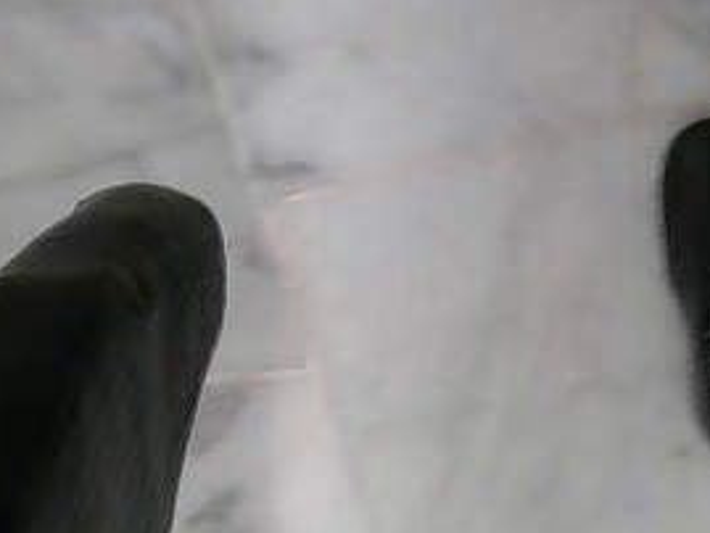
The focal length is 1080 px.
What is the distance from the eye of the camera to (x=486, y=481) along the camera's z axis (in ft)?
2.14

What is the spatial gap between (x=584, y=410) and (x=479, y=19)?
0.780 ft

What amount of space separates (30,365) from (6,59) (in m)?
0.65

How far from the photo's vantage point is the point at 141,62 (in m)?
0.65

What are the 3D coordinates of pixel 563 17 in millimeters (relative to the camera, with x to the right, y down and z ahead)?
(119, -143, 599)

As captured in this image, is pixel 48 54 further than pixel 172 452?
Yes

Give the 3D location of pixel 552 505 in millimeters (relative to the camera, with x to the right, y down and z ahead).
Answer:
(118, 142, 646)

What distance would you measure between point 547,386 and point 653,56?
0.665ft

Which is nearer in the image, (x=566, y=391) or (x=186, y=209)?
(x=186, y=209)

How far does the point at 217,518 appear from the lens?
69.1 cm

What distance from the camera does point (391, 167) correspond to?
0.63 m

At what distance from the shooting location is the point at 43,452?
0.07 meters

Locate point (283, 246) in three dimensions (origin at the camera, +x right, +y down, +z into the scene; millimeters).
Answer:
(-42, -12, 654)

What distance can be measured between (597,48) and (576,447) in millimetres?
235

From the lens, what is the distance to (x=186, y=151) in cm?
65.7

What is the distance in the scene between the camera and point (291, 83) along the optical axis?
63.7 cm

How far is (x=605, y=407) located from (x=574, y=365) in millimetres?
31

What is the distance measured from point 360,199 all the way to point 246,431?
0.523ft

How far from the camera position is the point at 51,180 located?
0.68 meters

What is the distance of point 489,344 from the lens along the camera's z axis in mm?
638

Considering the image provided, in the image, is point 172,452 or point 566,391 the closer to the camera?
point 172,452
